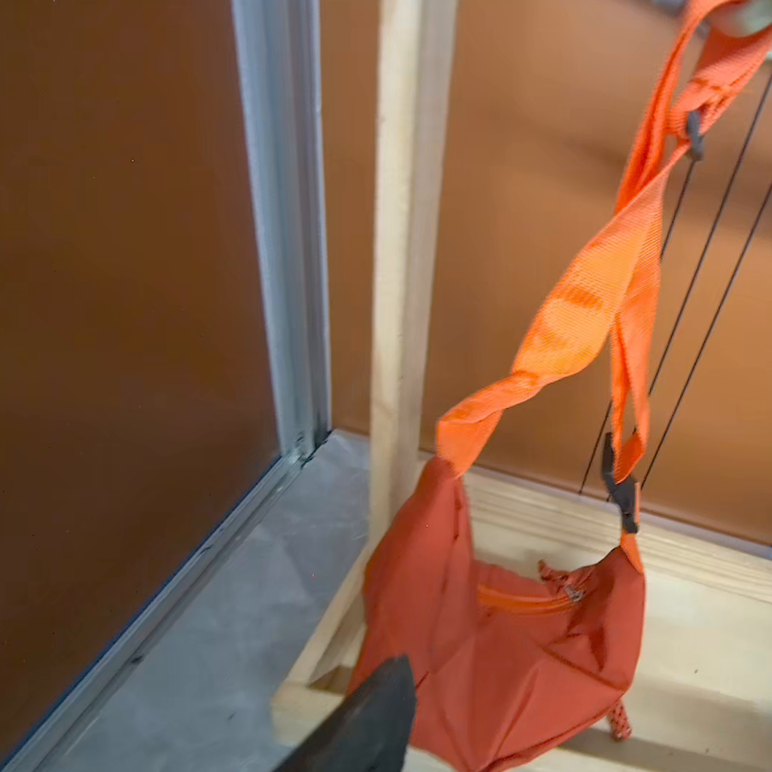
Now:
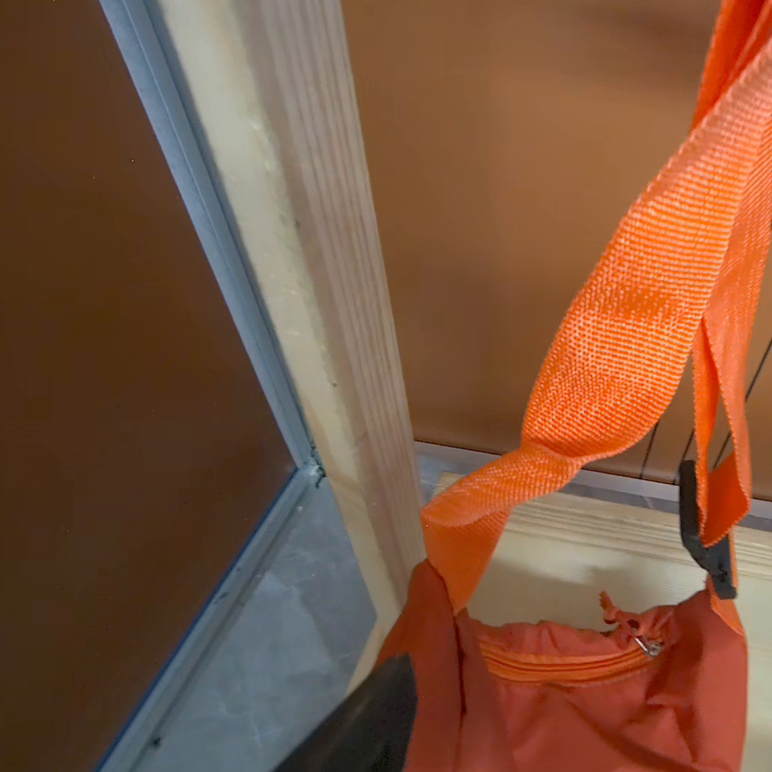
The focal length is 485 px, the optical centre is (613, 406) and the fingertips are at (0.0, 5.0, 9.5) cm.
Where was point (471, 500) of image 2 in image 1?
[481, 405]
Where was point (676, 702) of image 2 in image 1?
[590, 628]
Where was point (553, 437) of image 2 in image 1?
[531, 369]
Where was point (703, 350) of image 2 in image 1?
[617, 335]
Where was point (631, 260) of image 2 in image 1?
[580, 275]
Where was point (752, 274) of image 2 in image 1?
[649, 303]
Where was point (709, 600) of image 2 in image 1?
[620, 544]
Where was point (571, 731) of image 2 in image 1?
[511, 635]
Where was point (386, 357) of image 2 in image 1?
[423, 333]
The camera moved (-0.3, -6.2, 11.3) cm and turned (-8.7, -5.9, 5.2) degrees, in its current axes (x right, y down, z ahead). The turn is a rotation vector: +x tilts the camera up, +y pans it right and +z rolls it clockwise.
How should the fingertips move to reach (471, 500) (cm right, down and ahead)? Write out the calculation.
In image 1: (481, 405)
Lens distortion: small
With the camera's turn undone = (481, 405) rotated by (8.7, 5.9, -5.2) degrees = (529, 341)
Disparity in y = 341 − 500 = -159 px
Pixels from centre = 341 − 406 = -65 px
Depth = (focal length × move down − pixels from centre × move ahead) ÷ disparity = (485 × (-6.2) − (-65) × 11.3) ÷ (-159) = (-3007 − (-734.5)) ÷ (-159) = -2272.5 ÷ (-159) = 14.3 cm
Right of the camera ≈ -4.2 cm
Down from the camera ≈ 2.6 cm
Offset = (right, down, depth) − fingertips = (-4.2, 2.6, 14.3) − (0.0, 5.0, 9.5) = (-4.2, -2.4, 4.8) cm
Would closing now pinch that exact spot? no
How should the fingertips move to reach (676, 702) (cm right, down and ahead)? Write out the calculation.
In image 1: (590, 628)
Lens distortion: small
With the camera's turn undone = (590, 628) rotated by (8.7, 5.9, -5.2) degrees = (656, 543)
Disparity in y = 543 − 702 = -159 px
Pixels from centre = 543 − 406 = 137 px
Depth = (focal length × move down − pixels from centre × move ahead) ÷ disparity = (485 × (-6.2) − 137 × 11.3) ÷ (-159) = (-3007 − 1548.1) ÷ (-159) = -4555.1 ÷ (-159) = 28.6 cm
Right of the camera ≈ 3.8 cm
Down from the camera ≈ 16.3 cm
Offset = (right, down, depth) − fingertips = (3.8, 16.3, 28.6) − (0.0, 5.0, 9.5) = (3.8, 11.3, 19.1) cm
Would closing now pinch that exact spot? no
